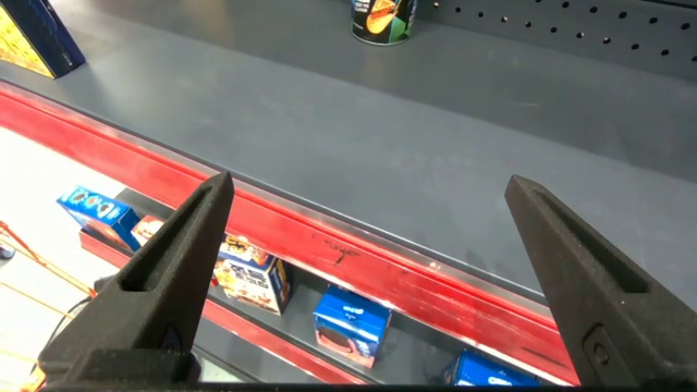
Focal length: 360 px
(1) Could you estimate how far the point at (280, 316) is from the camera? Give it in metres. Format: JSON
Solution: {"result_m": 0.568}
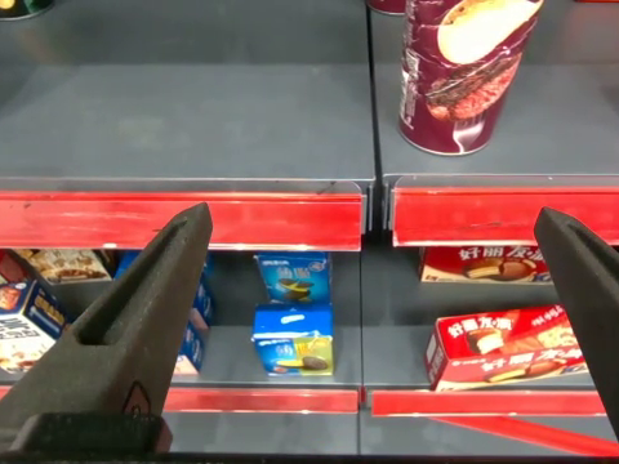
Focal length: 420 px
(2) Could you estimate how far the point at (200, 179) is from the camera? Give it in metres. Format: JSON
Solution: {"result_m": 0.296}
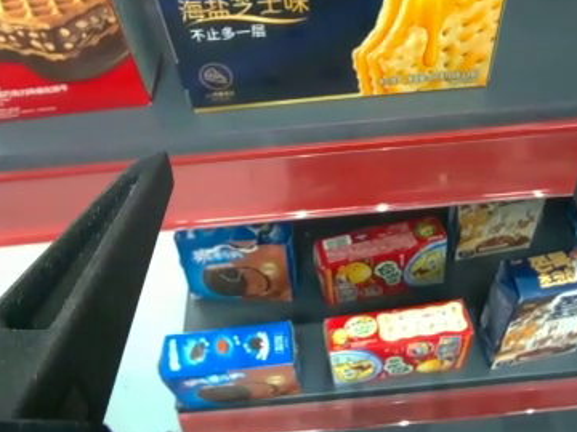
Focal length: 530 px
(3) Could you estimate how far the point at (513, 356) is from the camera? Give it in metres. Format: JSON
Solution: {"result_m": 0.536}
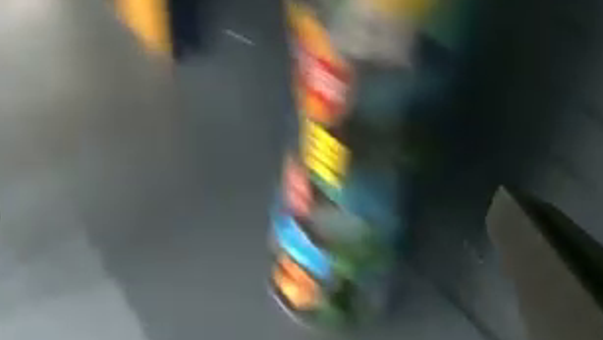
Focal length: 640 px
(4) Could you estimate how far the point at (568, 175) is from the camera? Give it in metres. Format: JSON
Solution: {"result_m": 0.264}
